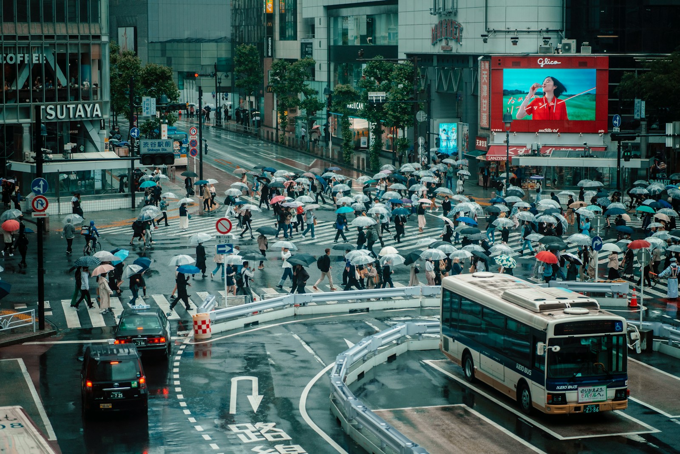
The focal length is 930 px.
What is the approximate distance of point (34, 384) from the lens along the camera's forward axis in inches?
932

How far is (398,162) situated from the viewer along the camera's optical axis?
253 ft

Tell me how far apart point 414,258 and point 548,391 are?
15.1 metres

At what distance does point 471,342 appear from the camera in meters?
23.6

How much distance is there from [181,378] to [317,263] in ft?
42.9

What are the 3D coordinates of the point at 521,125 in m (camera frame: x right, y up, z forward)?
(13.23, 7.37, 68.06)

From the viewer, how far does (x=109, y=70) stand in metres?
67.9

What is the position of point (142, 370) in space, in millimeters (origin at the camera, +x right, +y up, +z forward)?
(-4465, -3239, 21141)

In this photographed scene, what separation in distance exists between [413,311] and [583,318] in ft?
41.0

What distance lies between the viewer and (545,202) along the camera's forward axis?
46938mm

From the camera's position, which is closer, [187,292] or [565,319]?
[565,319]

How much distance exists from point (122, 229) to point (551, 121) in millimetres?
33172

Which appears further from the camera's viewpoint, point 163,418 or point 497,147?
point 497,147

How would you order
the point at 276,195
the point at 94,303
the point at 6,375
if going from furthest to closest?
the point at 276,195 → the point at 94,303 → the point at 6,375

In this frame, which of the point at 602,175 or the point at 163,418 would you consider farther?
the point at 602,175

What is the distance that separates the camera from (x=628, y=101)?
6731 centimetres

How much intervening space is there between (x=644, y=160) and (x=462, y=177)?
1175cm

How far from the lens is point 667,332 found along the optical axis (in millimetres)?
26781

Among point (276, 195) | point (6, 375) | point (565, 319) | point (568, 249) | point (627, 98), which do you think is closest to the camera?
point (565, 319)

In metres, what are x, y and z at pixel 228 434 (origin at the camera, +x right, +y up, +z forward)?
(-2.36, -4.39, 19.77)

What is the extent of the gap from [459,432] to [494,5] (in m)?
54.5

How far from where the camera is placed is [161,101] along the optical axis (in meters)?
71.4

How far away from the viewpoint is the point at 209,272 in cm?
3909
